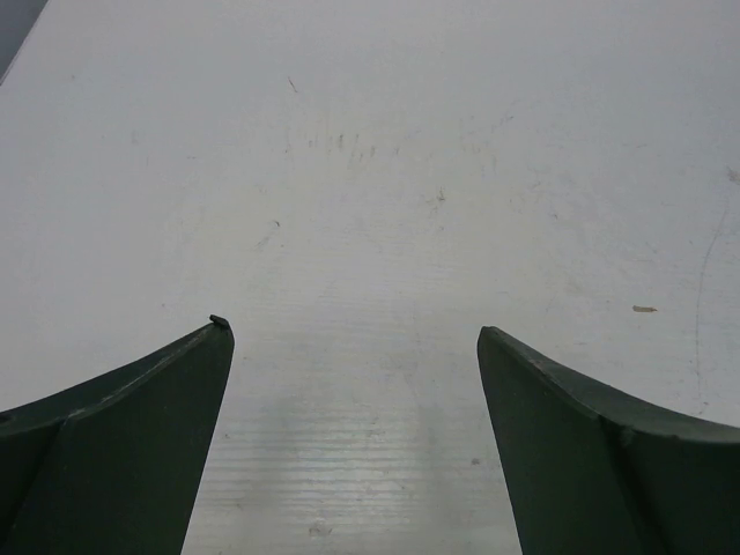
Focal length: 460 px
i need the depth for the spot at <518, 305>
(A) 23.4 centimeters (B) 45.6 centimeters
(A) 23.4 centimeters
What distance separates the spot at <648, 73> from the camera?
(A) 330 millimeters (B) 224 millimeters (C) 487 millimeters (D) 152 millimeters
(A) 330 millimeters
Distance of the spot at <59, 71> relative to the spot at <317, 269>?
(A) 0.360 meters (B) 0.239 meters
(B) 0.239 meters
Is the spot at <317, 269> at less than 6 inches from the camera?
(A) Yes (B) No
(B) No
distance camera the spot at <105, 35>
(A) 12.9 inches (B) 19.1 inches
(A) 12.9 inches
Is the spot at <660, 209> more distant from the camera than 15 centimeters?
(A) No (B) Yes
(B) Yes
